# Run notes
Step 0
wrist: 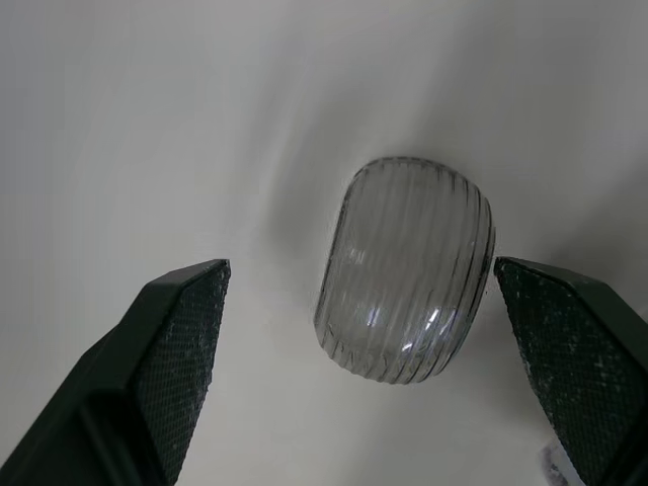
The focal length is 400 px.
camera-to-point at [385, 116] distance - 11.1 centimetres
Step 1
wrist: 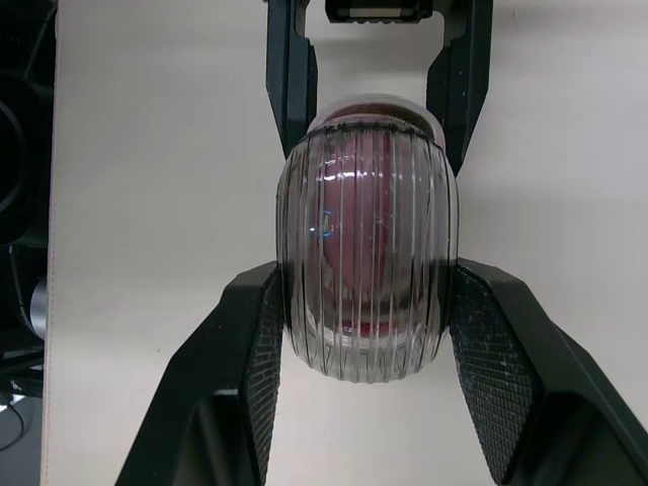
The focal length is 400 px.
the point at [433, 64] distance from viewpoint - 13.8 centimetres
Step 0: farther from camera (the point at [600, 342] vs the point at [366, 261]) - the point at [366, 261]
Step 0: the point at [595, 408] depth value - 6.4 centimetres
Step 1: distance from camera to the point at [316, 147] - 9.2 centimetres
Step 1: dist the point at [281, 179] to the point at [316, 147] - 1.3 centimetres
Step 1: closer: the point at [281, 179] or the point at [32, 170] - the point at [281, 179]
